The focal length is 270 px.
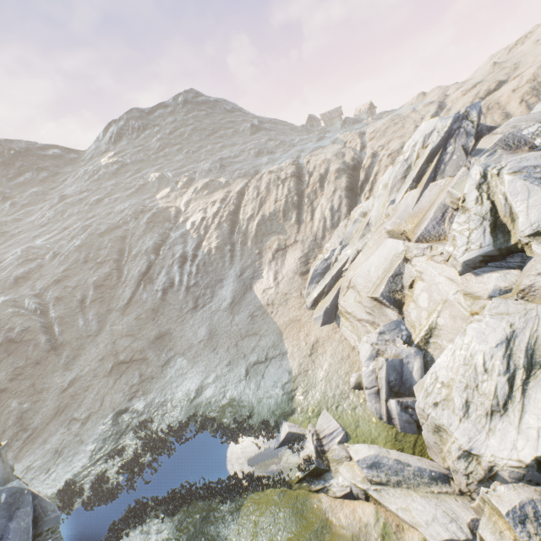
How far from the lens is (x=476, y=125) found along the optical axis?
1606 cm

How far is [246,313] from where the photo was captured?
24797 millimetres

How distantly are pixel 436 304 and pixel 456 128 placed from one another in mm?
11591

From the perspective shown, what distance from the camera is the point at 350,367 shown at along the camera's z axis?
16250mm

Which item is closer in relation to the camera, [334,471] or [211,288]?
[334,471]

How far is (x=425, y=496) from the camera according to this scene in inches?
374

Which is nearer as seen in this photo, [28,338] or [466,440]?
[466,440]

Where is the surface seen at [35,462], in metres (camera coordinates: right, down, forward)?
(-15.83, 12.97, 18.25)

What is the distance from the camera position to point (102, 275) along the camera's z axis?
3512 centimetres

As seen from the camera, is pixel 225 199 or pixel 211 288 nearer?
pixel 211 288

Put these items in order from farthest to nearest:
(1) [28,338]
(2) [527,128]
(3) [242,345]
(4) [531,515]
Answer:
(1) [28,338] > (3) [242,345] > (2) [527,128] > (4) [531,515]

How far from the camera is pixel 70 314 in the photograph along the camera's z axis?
3002 centimetres

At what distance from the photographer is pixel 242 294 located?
88.3ft

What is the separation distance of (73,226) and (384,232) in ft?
178

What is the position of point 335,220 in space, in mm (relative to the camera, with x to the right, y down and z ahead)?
(6828, -5311, 28562)

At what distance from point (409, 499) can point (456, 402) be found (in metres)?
3.77

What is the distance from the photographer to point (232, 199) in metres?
41.2

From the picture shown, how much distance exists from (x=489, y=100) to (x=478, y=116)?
1696cm

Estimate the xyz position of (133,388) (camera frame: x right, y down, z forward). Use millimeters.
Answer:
(-10740, 9277, 21281)

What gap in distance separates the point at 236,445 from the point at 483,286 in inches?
576

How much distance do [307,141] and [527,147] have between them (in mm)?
53821

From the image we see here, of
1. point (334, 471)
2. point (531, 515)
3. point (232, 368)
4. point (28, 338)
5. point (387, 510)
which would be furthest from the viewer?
point (28, 338)

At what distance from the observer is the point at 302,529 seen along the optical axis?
9609 millimetres
